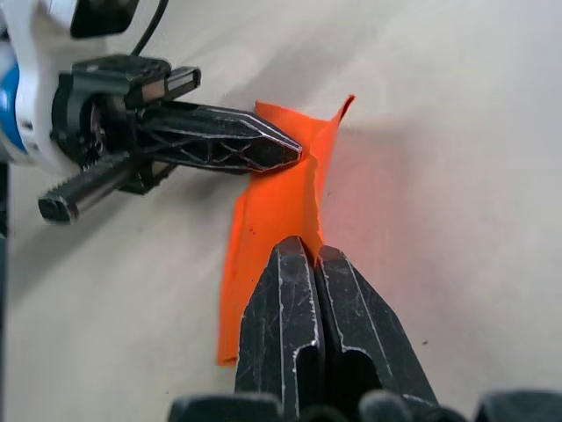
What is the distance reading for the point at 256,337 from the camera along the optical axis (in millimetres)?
62

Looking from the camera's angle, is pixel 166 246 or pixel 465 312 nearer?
pixel 465 312

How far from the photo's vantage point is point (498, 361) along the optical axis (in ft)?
0.295

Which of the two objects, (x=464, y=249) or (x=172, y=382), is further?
(x=172, y=382)

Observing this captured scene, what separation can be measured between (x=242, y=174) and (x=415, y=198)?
0.085m

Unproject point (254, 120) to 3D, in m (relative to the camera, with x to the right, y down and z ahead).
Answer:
(-0.014, -0.042, 0.162)

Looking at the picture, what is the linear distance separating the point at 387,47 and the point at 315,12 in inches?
3.01

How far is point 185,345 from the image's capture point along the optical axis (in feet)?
0.495

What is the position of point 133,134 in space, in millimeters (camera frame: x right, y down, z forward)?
(-69, -34, 158)

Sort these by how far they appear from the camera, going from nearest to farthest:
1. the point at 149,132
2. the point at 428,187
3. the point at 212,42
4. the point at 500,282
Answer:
the point at 500,282 → the point at 428,187 → the point at 149,132 → the point at 212,42

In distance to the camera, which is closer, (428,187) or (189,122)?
(428,187)

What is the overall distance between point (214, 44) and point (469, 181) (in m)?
0.234

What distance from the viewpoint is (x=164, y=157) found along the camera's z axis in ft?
0.535

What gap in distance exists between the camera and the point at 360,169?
0.466ft

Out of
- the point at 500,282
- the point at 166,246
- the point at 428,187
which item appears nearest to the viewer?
the point at 500,282

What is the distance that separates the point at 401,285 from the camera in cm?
11.1

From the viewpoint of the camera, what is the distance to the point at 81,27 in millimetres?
141

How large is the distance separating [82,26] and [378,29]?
0.142 meters

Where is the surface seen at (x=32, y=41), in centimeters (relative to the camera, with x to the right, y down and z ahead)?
(-10.0, -6.7, 13.6)

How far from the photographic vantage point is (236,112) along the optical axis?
0.540 feet

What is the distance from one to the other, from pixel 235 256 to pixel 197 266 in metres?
0.026

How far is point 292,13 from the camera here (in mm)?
238

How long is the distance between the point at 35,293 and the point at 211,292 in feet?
0.505
